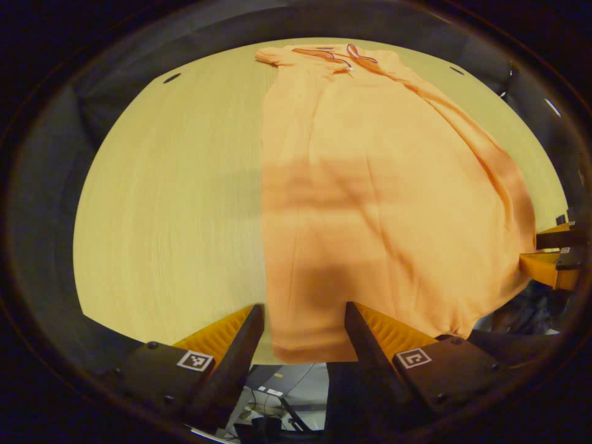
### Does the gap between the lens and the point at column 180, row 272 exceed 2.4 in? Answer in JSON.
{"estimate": true}

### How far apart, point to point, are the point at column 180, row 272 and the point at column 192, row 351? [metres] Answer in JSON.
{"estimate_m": 0.100}

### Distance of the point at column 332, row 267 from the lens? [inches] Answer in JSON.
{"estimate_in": 5.4}

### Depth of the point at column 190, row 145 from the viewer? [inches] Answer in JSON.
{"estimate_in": 7.3}

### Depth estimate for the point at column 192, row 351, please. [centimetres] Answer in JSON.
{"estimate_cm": 6.2}

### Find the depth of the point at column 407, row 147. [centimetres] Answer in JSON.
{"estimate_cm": 15.4}

